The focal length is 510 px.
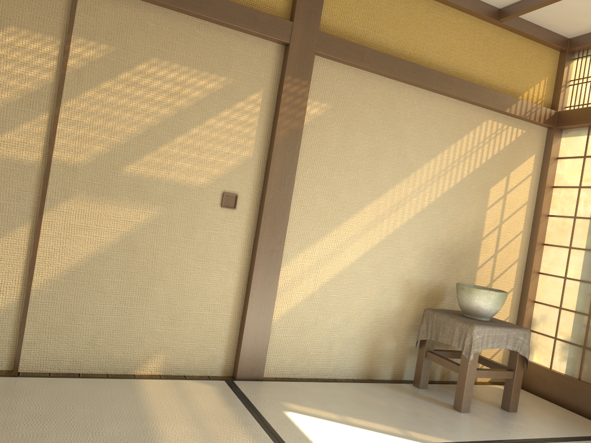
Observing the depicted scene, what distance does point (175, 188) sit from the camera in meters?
3.17

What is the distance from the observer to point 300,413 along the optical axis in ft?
9.56

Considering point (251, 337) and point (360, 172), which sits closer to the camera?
point (251, 337)

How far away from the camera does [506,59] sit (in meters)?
4.19

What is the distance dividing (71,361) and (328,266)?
1.75 meters

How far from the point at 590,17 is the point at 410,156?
5.82 ft

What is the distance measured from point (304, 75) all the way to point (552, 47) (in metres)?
2.41

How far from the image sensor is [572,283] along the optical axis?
4.11 metres

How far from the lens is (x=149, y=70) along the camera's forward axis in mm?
3066

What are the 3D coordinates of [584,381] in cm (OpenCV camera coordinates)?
(221, 122, 390)

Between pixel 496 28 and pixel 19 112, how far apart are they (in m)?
3.53

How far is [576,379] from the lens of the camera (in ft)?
12.9

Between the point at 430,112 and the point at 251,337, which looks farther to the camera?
the point at 430,112

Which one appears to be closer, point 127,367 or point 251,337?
point 127,367

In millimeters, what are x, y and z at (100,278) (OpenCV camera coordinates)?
(-1157, 340, 3031)

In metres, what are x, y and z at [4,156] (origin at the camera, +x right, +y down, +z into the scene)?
(-1.60, -0.36, 2.81)

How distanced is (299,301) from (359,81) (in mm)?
1613

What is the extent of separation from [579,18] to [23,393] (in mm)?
4571

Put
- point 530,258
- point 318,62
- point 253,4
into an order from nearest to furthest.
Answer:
point 253,4, point 318,62, point 530,258

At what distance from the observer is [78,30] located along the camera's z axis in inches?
114

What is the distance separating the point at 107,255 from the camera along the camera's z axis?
3.04 m

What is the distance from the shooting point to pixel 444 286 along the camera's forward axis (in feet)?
13.4

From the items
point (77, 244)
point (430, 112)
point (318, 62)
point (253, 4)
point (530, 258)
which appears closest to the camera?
point (77, 244)
